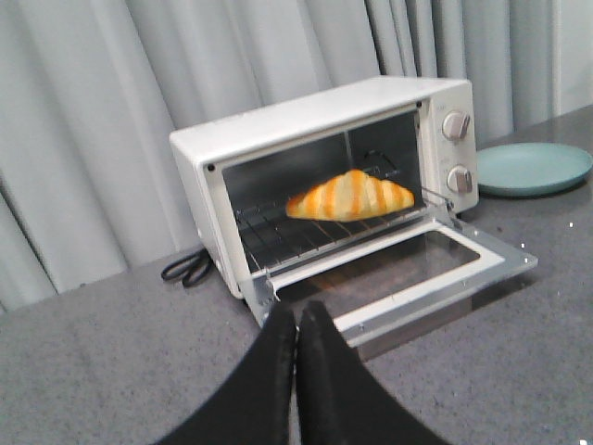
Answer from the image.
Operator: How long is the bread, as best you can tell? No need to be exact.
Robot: It's about 0.14 metres long.
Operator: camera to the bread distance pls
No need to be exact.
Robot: Roughly 0.52 metres from the viewpoint.
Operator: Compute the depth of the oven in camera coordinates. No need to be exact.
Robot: Maybe 0.56 metres.
